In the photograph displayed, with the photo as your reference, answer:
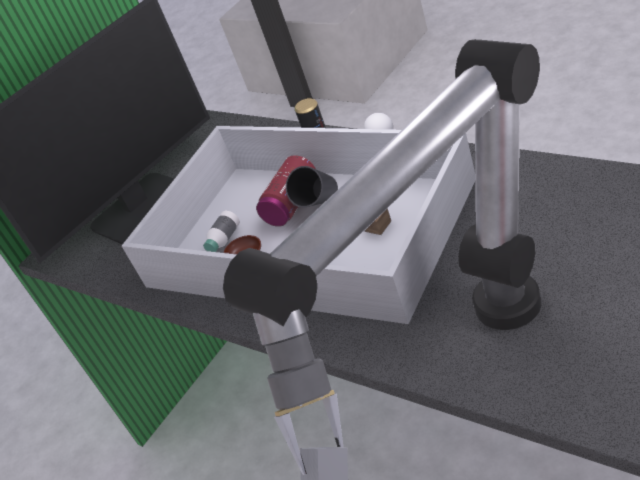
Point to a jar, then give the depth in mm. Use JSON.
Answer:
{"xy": [276, 194], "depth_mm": 1794}

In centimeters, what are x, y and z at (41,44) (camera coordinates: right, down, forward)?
(-63.1, -44.3, 196.8)

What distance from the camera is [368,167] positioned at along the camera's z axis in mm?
1196

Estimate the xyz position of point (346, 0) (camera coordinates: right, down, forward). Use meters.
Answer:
(0.103, -0.928, 3.365)

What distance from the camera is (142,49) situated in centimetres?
192.6

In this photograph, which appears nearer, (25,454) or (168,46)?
(168,46)

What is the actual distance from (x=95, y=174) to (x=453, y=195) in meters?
0.80

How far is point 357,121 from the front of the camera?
3.38 meters

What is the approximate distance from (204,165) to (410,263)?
63.3cm

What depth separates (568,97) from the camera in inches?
122.09

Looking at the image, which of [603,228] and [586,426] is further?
[603,228]

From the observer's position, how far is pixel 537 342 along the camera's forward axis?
141.5 centimetres

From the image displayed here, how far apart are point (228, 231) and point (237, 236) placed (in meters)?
0.03

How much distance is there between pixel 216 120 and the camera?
2.25 m

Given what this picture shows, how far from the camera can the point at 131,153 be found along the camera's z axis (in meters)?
1.98

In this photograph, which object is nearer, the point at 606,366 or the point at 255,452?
the point at 606,366

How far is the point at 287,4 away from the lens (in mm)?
3494

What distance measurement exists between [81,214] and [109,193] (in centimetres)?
8.2

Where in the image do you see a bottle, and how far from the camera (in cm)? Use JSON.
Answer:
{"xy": [221, 231], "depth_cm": 181.9}
